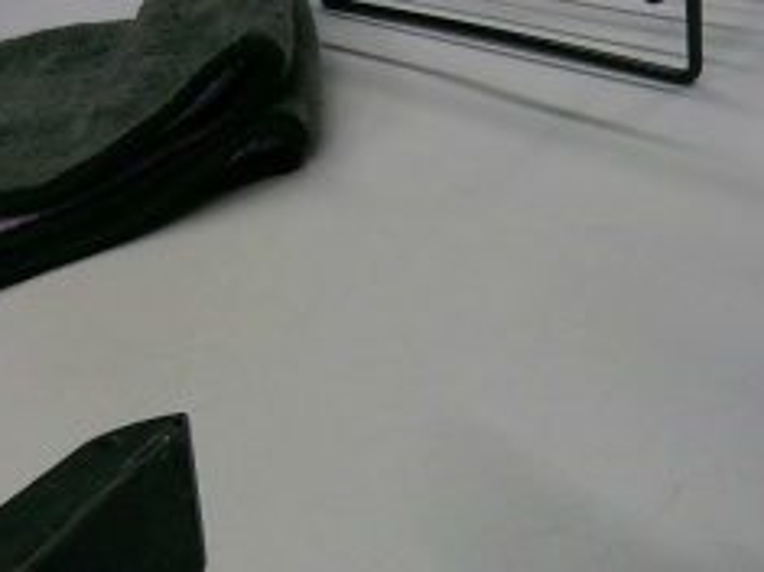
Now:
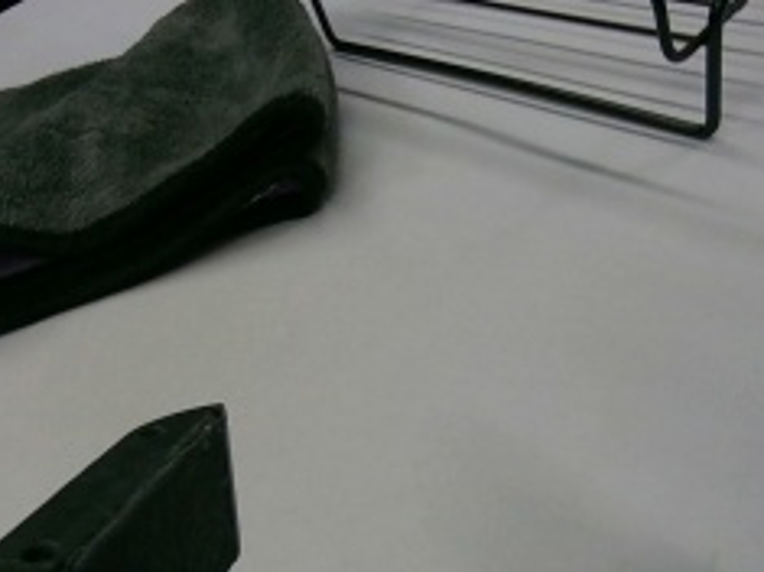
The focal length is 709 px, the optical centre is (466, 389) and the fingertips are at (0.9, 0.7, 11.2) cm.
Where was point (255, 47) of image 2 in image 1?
[235, 2]
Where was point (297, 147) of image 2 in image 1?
[265, 98]
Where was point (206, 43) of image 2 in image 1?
[194, 6]
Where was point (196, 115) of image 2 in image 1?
[176, 73]
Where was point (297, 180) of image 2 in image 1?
[277, 136]
